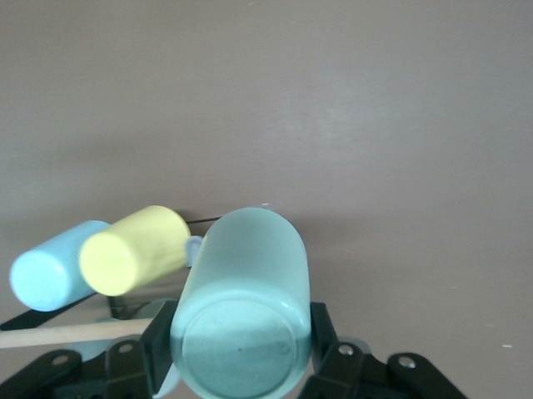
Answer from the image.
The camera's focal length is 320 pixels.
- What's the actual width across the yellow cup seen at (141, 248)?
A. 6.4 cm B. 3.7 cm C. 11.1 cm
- A.
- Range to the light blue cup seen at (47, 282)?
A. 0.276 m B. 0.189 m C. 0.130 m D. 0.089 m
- A.
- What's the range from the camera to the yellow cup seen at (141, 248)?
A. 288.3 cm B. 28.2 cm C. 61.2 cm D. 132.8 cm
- B.
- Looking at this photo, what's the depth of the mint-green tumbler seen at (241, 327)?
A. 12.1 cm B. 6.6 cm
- A.
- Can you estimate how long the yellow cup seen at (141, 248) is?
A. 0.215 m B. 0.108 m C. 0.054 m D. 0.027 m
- B.
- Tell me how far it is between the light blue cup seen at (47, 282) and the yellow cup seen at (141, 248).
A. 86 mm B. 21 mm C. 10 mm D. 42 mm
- A.
